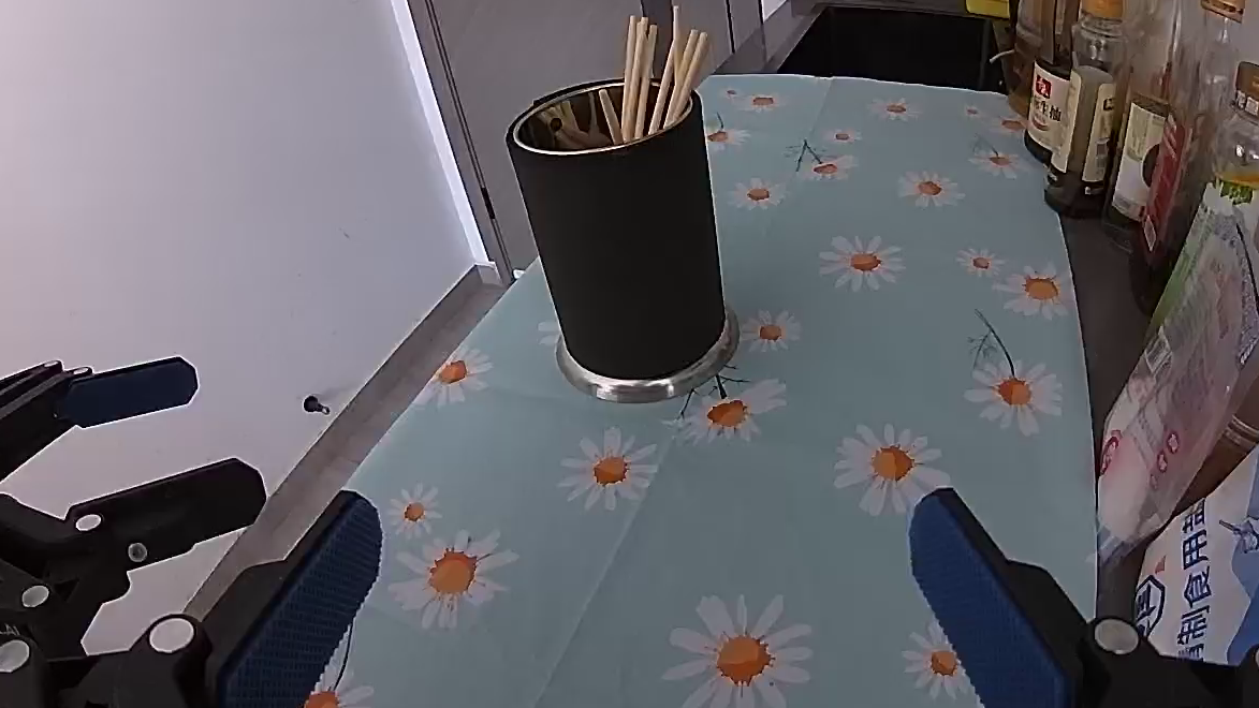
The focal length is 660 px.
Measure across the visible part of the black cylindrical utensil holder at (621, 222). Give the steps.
Physical span ~ 9.9 cm
Edge pixels: (539, 255), (714, 227)
Span in pixels = sqrt((714 - 539)**2 + (255 - 227)**2) = 177 px
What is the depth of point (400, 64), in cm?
163.4
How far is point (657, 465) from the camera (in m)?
0.36
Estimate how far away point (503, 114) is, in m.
1.68
